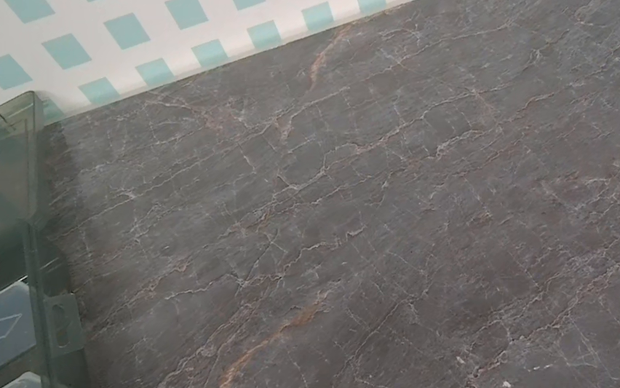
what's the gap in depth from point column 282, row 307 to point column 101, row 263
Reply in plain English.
by 7.4 centimeters
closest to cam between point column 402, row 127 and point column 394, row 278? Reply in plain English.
Point column 394, row 278.
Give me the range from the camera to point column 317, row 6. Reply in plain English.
Approximately 53.0 centimeters.
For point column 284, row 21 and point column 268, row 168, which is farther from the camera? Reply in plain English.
Point column 284, row 21, by depth.
